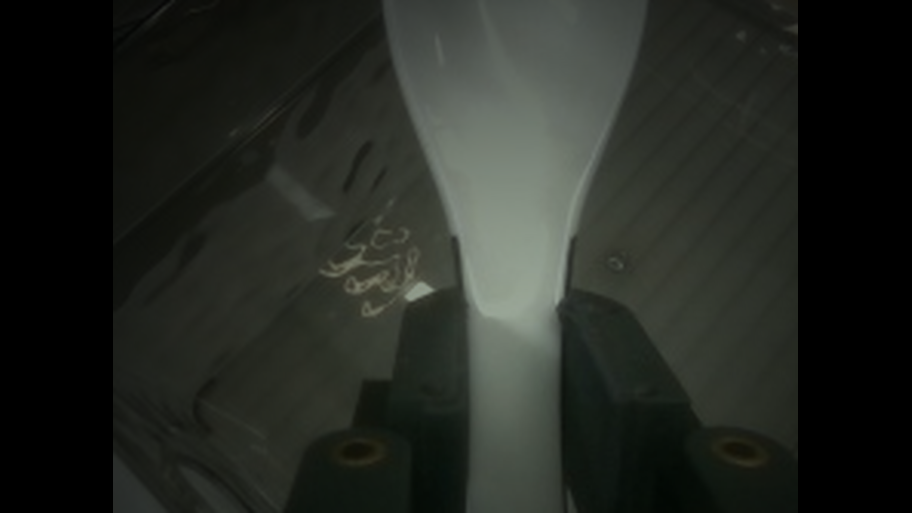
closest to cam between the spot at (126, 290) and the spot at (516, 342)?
the spot at (516, 342)

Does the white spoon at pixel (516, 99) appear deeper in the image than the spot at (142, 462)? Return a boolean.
false

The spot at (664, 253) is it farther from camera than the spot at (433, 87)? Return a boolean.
true

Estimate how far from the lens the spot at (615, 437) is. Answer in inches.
2.8 inches

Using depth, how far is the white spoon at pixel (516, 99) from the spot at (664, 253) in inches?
5.8 inches

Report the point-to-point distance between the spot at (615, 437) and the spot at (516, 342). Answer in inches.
0.9 inches

